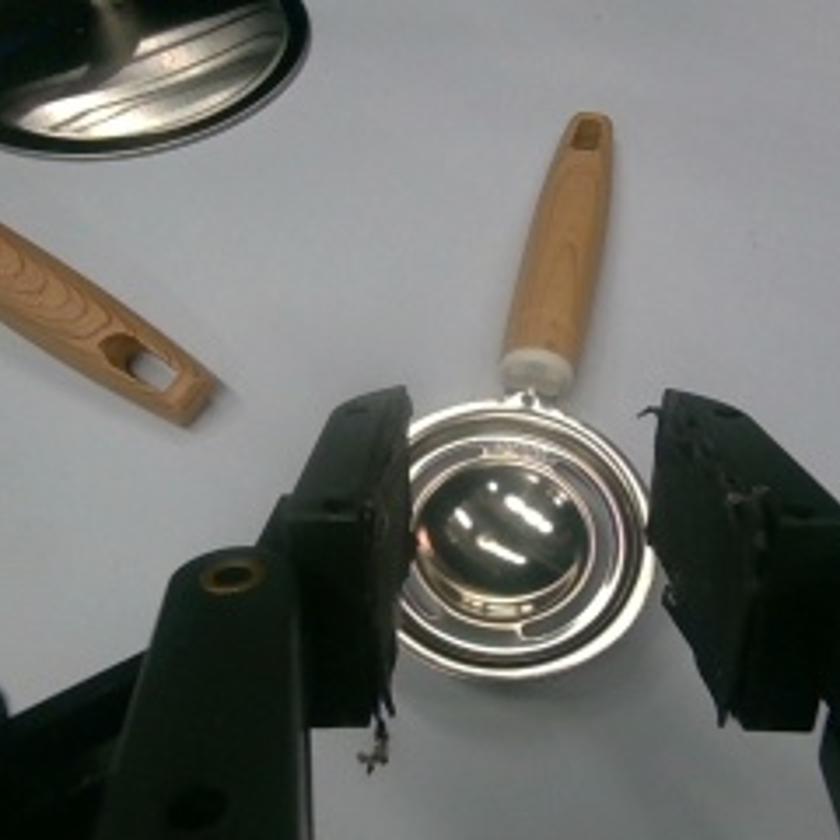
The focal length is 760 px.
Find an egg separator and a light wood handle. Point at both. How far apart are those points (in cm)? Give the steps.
Egg separator: at (498, 533), depth ≈ 18.0 cm
Light wood handle: at (561, 246), depth ≈ 22.7 cm
Difference in the image plane ≈ 8.1 cm
Depth difference = 22.7 - 18.0 = 4.7 cm
Straight-line distance = √(difference in the image plane² + depth difference²) = √(8.1² + 4.7²) = 9.4 cm
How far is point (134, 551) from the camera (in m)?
0.19
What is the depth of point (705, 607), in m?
0.08
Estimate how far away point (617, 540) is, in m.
0.18
